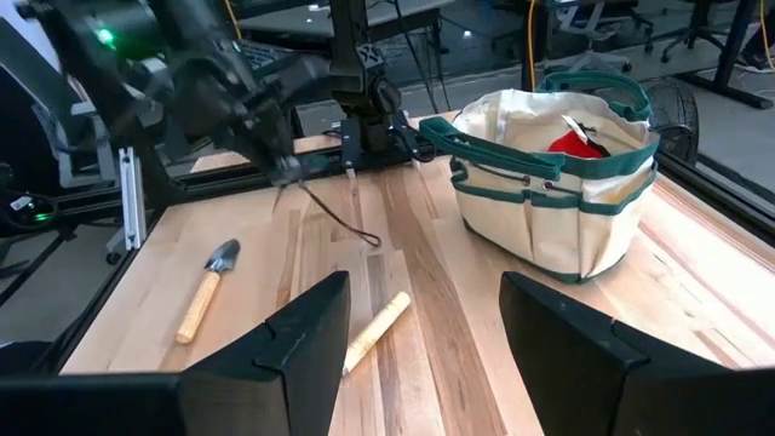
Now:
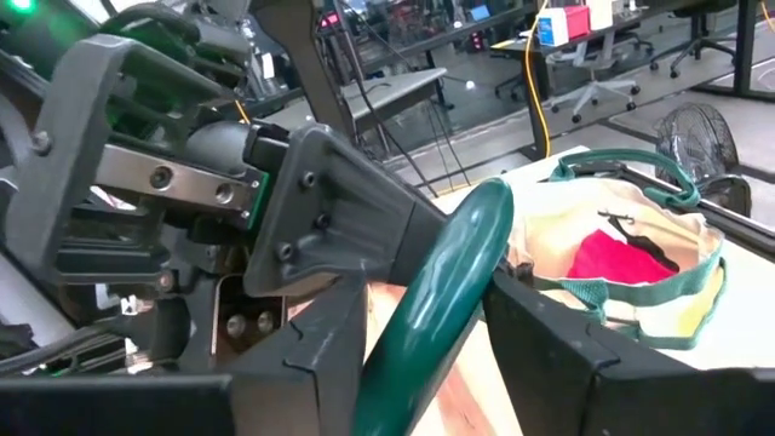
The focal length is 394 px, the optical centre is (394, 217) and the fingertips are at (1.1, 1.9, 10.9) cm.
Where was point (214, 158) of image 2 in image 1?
out of view
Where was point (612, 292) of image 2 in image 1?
[567, 162]
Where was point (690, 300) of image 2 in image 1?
[623, 180]
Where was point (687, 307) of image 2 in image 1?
[619, 184]
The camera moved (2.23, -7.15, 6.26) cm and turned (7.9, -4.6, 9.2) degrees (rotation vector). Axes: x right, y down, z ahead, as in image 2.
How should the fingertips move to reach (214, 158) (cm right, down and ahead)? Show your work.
Match in image 1: out of view, so can't triangulate
Depth ≈ 11.8 cm
Right of the camera = (x − centre x) × depth ÷ focal length = (214 − 394) × 11.8 ÷ 394 = -5.4 cm
Down from the camera = (y − centre y) × depth ÷ focal length = (158 − 217) × 11.8 ÷ 394 = -1.8 cm
Offset = (right, down, depth) − fingertips = (-5.4, -1.8, 11.8) − (1.1, 1.9, 10.9) = (-6.5, -3.7, 0.9) cm
Is that point where the fingertips would close? no
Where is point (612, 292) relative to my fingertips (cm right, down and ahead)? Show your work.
Match in image 1: (567, 162)
Lens distortion: small
With the camera's turn undone = (567, 162) rotated by (-7.9, 4.6, -9.2) degrees = (596, 185)
Parallax in y = 185 − 292 = -107 px
Pixels from centre = 185 − 217 = -32 px
Depth = (focal length × move down − pixels from centre × move ahead) ÷ parallax = (394 × (-7.15) − (-32) × 6.26) ÷ (-107) = (-2817.1 − (-200.32)) ÷ (-107) = -2616.78 ÷ (-107) = 24.5 cm
Right of the camera = (x − centre x) × depth ÷ focal length = (612 − 394) × 24.5 ÷ 394 = 13.6 cm
Down from the camera = (y − centre y) × depth ÷ focal length = (292 − 217) × 24.5 ÷ 394 = 4.7 cm
Offset = (right, down, depth) − fingertips = (13.6, 4.7, 24.5) − (1.1, 1.9, 10.9) = (12.5, 2.8, 13.6) cm
Is that point where the fingertips would close? no
